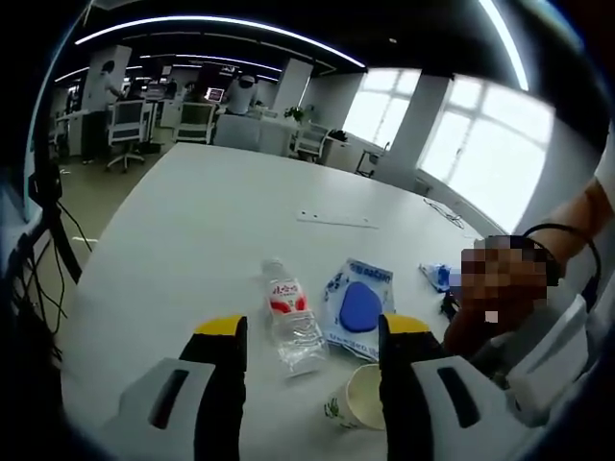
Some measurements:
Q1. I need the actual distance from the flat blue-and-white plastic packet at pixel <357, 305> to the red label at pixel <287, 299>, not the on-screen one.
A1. 143 millimetres.

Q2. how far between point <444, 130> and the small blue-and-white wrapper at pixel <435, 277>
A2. 2789 millimetres.

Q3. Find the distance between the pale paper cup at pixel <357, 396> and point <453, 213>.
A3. 1942 millimetres.

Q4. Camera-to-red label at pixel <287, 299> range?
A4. 229 millimetres.

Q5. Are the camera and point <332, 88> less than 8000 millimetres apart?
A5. Yep.

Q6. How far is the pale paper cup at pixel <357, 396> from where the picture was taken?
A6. 152 millimetres.

